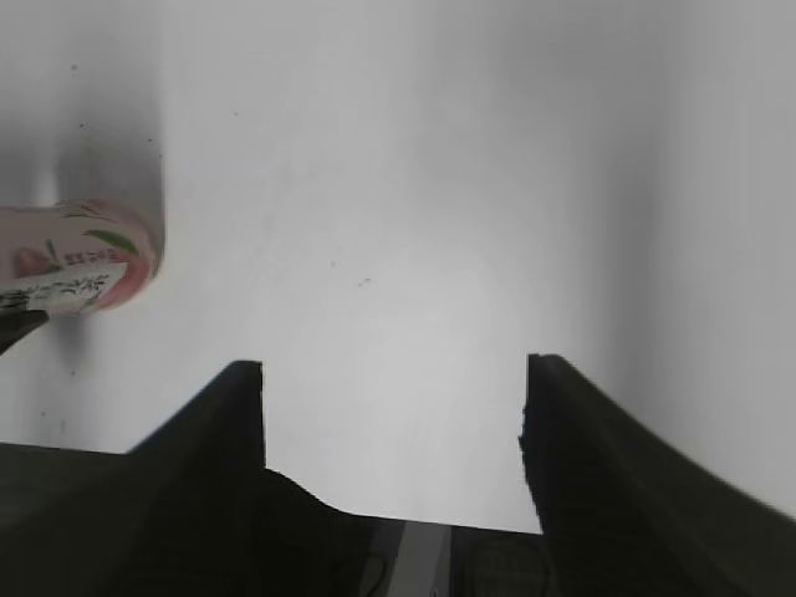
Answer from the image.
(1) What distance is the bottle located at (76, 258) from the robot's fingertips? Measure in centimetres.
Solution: 22.9
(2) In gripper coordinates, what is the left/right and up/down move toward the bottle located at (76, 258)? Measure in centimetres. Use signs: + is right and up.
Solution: [-14.7, -3.9]
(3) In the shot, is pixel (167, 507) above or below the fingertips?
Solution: below
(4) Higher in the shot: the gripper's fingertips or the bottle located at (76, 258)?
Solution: the bottle located at (76, 258)
